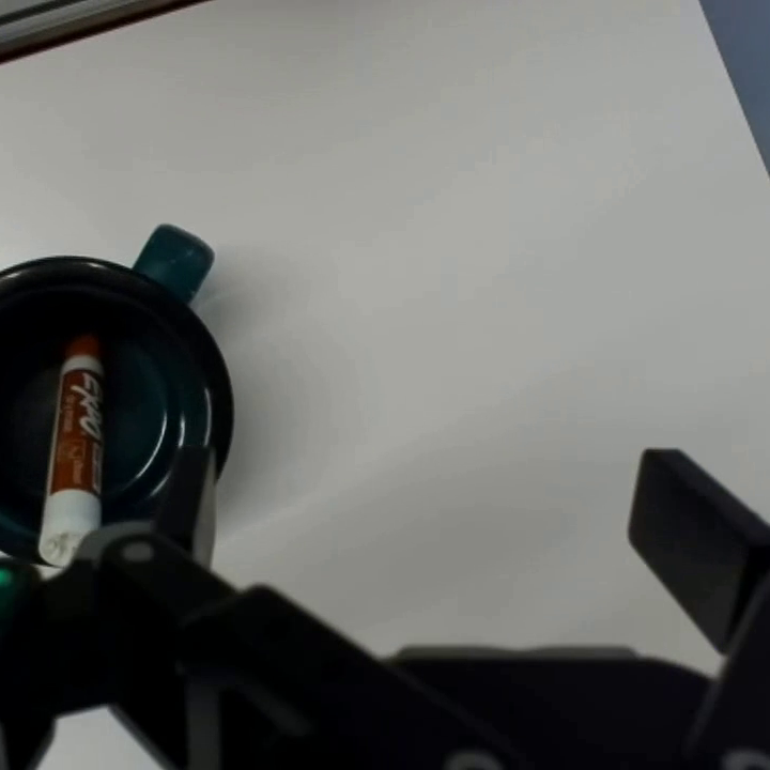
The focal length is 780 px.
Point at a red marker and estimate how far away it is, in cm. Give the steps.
Location: (79, 428)
Endpoints: (51, 448), (103, 455)
Size in pixels = sqrt((103 - 51)^2 + (455 - 448)^2) = 52 px
Real size ≈ 1.6 cm
Distance from the camera = focal length * real size / size in pixels = 780 * 1.6 / 52 = 24.0 cm
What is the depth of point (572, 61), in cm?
42.3
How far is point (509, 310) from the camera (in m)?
0.406
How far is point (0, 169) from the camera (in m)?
0.344
